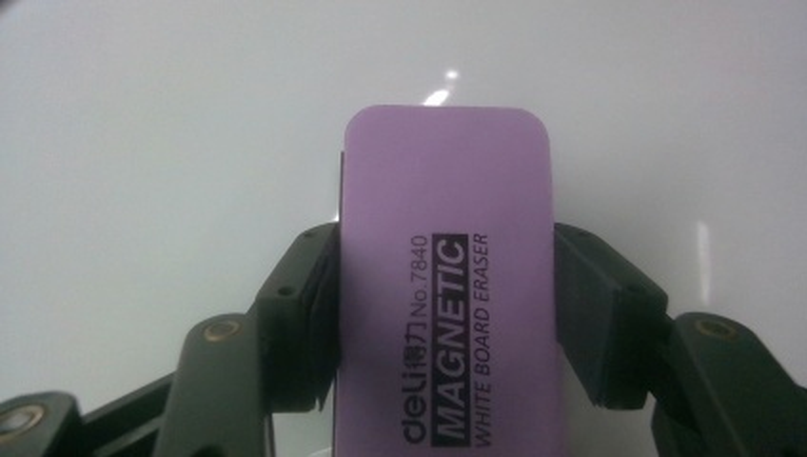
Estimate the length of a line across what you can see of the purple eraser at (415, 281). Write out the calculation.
Real size ≈ 4.7 cm
Endpoints: (341, 281), (552, 281)
Apparent size = 552 − 341 = 211 px
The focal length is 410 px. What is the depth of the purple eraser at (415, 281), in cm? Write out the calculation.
Depth = focal length × real size / apparent size = 410 × 4.7 / 211 = 9.1 cm
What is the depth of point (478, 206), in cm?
9.5
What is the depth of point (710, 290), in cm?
17.1
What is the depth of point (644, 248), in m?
0.175
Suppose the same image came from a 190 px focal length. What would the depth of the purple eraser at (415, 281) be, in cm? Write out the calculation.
Depth = focal length × real size / apparent size = 190 × 4.7 / 211 = 4.2 cm
